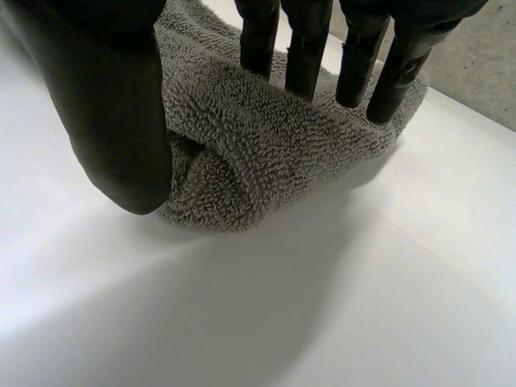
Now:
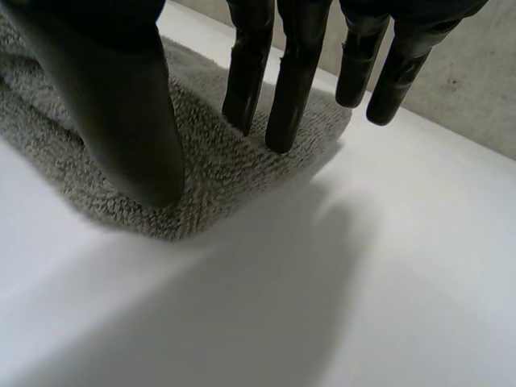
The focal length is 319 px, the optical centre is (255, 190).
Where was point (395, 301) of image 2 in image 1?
[464, 326]
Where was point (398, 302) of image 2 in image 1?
[467, 327]
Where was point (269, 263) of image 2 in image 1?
[337, 274]
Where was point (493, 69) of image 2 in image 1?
out of view
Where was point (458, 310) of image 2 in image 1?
out of view
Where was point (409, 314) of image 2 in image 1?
[479, 341]
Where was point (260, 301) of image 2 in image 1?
[329, 313]
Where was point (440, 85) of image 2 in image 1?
[515, 84]
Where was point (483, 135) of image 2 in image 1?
out of view
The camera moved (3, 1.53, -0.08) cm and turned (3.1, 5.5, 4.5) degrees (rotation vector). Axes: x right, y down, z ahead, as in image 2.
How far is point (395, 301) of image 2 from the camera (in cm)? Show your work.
Match in image 1: (464, 326)
Lens distortion: small
Without the rotation = (464, 326) rotated by (-3.1, -5.5, -4.5) degrees = (437, 323)
Parallax in x = 437 - 395 = 42 px
Pixels from centre = 437 - 255 = 182 px
Depth = (focal length × move right - pixels from centre × move ahead) / parallax = (319 × 3 - 182 × (-0.08)) / 42 = (957 - (-14.56)) / 42 = 971.56 / 42 = 23.1 cm
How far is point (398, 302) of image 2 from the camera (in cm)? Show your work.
Match in image 1: (467, 327)
Lens distortion: small
Without the rotation = (467, 327) rotated by (-3.1, -5.5, -4.5) degrees = (440, 324)
Parallax in x = 440 - 398 = 42 px
Pixels from centre = 440 - 255 = 185 px
Depth = (focal length × move right - pixels from centre × move ahead) / parallax = (319 × 3 - 185 × (-0.08)) / 42 = (957 - (-14.8)) / 42 = 971.8 / 42 = 23.1 cm
